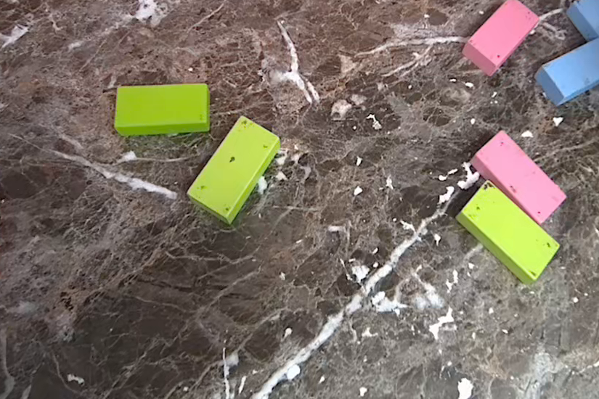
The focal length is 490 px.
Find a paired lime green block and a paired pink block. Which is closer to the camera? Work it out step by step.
Paired lime green block: pixel (163, 109), depth ≈ 32.1 cm
Paired pink block: pixel (487, 49), depth ≈ 36.8 cm
Compare the depths: 32.1 < 36.8
Closer: paired lime green block
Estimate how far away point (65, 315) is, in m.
0.281
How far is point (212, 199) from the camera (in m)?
0.302
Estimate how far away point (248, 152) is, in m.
0.317
